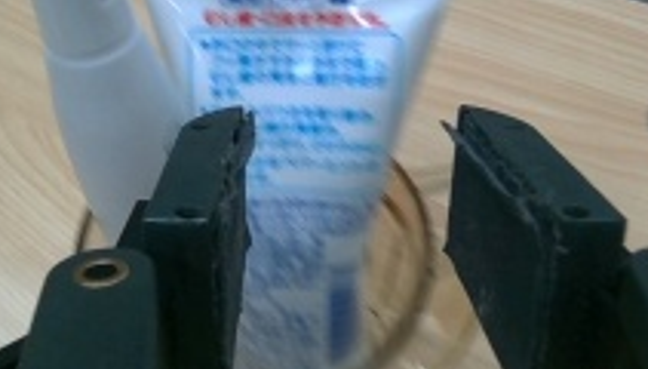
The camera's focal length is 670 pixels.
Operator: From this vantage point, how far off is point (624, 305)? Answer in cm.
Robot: Approx. 7 cm.
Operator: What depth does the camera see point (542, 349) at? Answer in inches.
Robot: Approx. 3 in.
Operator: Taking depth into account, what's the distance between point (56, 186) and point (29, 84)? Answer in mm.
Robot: Approx. 70 mm.
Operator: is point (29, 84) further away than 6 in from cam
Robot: Yes.
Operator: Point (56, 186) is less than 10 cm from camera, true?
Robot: No.
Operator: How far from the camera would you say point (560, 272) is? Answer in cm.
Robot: Approx. 7 cm.
